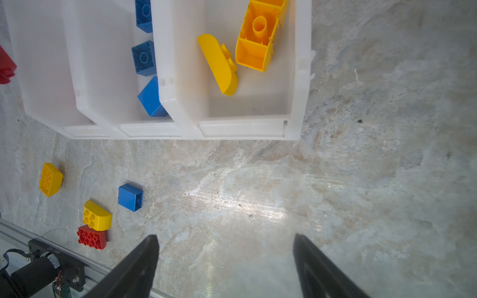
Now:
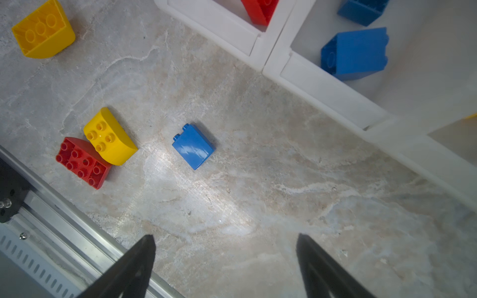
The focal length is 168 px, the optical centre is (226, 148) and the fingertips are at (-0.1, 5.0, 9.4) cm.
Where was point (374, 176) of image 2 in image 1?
[233, 151]
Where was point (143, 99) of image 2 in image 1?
[100, 184]
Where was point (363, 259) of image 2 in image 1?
[267, 215]
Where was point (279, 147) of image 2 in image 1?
[170, 168]
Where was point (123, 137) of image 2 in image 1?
[99, 212]
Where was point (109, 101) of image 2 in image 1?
[89, 196]
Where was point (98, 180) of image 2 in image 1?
[99, 244]
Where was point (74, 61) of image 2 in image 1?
[68, 184]
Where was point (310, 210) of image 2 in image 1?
[212, 198]
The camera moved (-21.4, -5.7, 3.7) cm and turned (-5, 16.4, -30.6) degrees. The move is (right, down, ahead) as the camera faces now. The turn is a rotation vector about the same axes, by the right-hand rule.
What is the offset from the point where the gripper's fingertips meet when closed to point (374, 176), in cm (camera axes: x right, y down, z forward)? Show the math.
In image 1: (233, 151)
Lens distortion: small
With the camera's turn undone = (233, 151) rotated by (5, -16.4, 30.6) degrees = (188, 127)
Shift in x = 188 - 374 = -186 px
Pixels from centre = 188 - 226 = -38 px
Depth = (focal length * move right - pixels from centre * move ahead) / shift = (168 * (-21.4) - (-38) * 3.7) / (-186) = (-3595.2 - (-140.6)) / (-186) = -3454.6 / (-186) = 18.6 cm
Right of the camera ~ 16.6 cm
Down from the camera ~ 2.9 cm
Offset = (right, down, depth) - fingertips = (16.6, 2.9, 18.6) - (-0.1, 5.0, 9.4) = (16.7, -2.1, 9.2) cm
Would the fingertips close on that exact spot? no
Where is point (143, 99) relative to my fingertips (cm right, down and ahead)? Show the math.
In image 1: (100, 184)
Lens distortion: small
With the camera's turn undone = (100, 184) rotated by (5, -16.4, 30.6) degrees = (5, 71)
Shift in x = 5 - 143 = -138 px
Pixels from centre = 5 - 226 = -221 px
Depth = (focal length * move right - pixels from centre * move ahead) / shift = (168 * (-21.4) - (-221) * 3.7) / (-138) = (-3595.2 - (-817.7)) / (-138) = -2777.5 / (-138) = 20.1 cm
Right of the camera ~ -9.9 cm
Down from the camera ~ -5.5 cm
Offset = (right, down, depth) - fingertips = (-9.9, -5.5, 20.1) - (-0.1, 5.0, 9.4) = (-9.8, -10.5, 10.7) cm
Would the fingertips close on that exact spot? no
